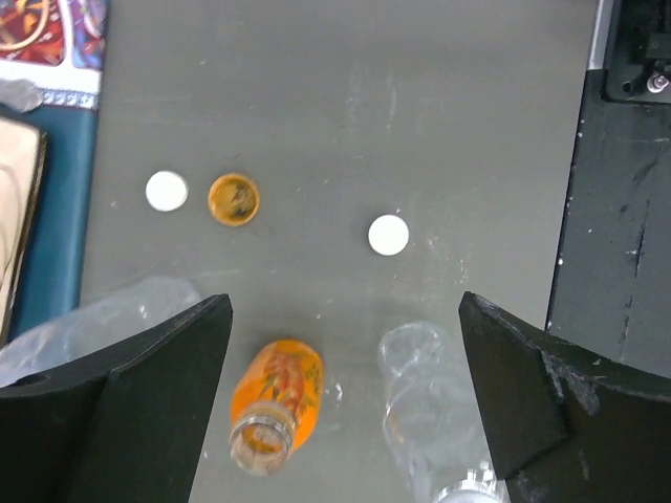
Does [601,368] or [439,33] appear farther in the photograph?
[439,33]

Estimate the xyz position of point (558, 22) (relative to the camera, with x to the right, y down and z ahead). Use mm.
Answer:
(168, -177, 312)

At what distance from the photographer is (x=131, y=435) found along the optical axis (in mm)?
86

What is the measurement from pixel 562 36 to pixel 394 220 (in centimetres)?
19.2

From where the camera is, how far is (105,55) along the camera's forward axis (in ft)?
1.078

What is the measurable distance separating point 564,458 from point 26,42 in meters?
0.436

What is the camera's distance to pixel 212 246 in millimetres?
347

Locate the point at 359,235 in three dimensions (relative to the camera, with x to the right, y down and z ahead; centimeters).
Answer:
(1.5, -1.4, 34.1)

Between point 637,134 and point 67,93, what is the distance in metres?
0.455

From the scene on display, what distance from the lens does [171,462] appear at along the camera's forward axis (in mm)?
104

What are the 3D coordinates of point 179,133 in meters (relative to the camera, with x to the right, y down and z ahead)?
(-0.132, -0.098, 0.335)

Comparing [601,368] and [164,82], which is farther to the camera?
[164,82]

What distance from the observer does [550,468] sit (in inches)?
3.36

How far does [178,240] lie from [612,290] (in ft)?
1.198

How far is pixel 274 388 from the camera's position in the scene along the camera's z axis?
273 millimetres

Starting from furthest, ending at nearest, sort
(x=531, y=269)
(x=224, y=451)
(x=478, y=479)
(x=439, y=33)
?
(x=224, y=451)
(x=531, y=269)
(x=439, y=33)
(x=478, y=479)

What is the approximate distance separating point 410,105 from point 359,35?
68 millimetres

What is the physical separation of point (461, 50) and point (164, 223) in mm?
280

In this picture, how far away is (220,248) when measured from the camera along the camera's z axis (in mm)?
347

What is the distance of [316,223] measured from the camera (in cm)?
34.1

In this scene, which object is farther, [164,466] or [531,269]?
[531,269]

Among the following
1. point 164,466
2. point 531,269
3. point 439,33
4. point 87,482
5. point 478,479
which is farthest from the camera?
point 531,269

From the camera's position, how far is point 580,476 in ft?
0.247
